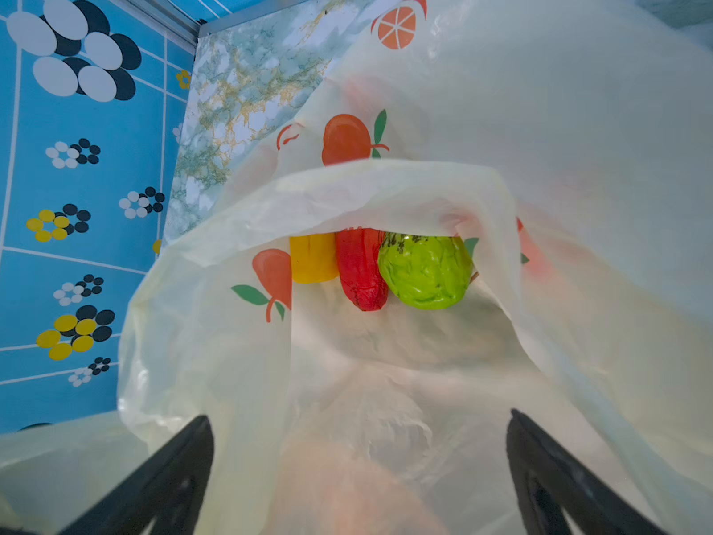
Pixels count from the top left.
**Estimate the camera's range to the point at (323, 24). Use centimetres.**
33.4 centimetres.

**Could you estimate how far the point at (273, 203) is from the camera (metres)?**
0.109 metres.

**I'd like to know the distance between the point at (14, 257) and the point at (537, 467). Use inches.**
26.3 inches.

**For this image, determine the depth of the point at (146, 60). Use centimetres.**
51.2 centimetres.

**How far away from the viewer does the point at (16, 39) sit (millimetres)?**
399 millimetres.

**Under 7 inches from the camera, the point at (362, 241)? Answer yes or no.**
No.

